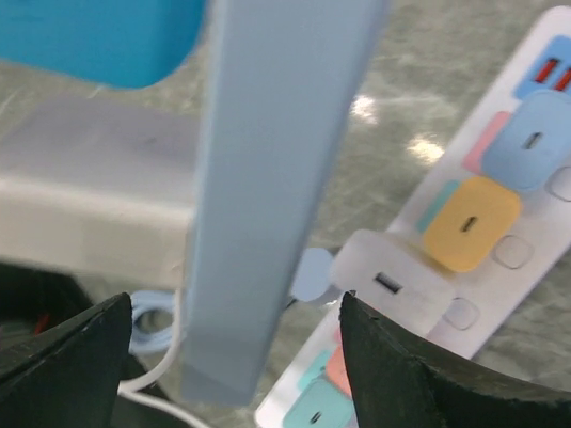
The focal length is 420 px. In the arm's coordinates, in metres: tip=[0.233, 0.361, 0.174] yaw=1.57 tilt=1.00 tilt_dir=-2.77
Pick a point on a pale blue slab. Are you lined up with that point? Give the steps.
Pale blue slab: at (272, 160)
Where the gripper would land if lowered straight down: (319, 292)
Offset right in the picture ≈ 0.044 m (as if seen from straight overhead; perspective puts the point's pixel left of the landing spot)
Offset up in the picture ≈ 0.035 m
Picture right, in the arm's axes = (cos(yaw), sin(yaw)) = (cos(1.57), sin(1.57)) = (0.001, 1.000)
Picture up, in the arm's axes = (-sin(yaw), cos(yaw)) = (-1.000, 0.001)
Move = offset right × picture right + offset up × picture up = 0.044 × (0.001, 1.000) + 0.035 × (-1.000, 0.001) = (-0.035, 0.044) m
Goal = tip + move = (0.233, 0.361) + (-0.035, 0.044) = (0.198, 0.405) m
Length of the move = √((-0.035)² + 0.044²) = 0.056 m
Lined up (within 0.02 m)? 0.056 ≥ 0.02, so no
